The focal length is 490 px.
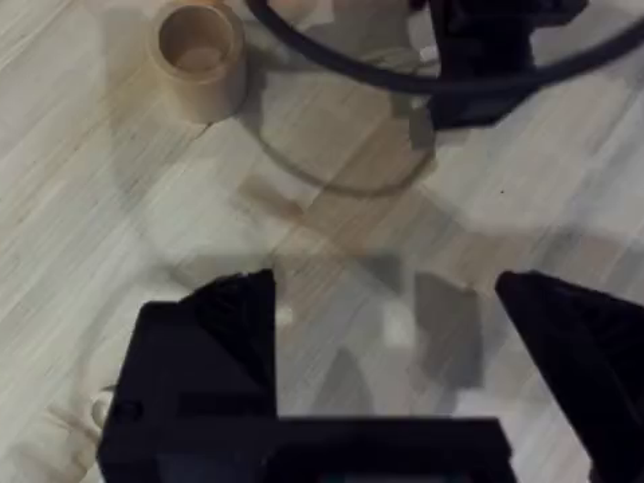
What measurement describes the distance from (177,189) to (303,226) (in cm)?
9.0

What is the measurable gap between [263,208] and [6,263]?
6.88 inches

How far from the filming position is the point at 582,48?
0.388 m

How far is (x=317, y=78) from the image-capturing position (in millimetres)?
356

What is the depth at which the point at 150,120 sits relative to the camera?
335 millimetres

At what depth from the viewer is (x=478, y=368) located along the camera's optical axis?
33.6 centimetres

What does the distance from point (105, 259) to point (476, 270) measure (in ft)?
0.828

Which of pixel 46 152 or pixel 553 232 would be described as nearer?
pixel 46 152

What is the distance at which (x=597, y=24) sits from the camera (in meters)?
0.394

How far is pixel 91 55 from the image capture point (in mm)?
338

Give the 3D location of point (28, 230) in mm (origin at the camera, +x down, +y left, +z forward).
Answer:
(-8, 196, 311)

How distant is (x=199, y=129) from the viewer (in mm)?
338

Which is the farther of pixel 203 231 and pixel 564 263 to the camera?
pixel 564 263

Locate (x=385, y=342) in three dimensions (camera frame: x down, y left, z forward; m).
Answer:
(0.068, -0.042, 0.330)

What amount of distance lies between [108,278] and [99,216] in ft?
0.140

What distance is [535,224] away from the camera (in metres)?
0.359

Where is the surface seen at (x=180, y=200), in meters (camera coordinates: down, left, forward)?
(-0.028, 0.097, 0.328)

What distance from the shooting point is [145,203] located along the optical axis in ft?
1.064

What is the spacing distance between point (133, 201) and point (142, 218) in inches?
0.52
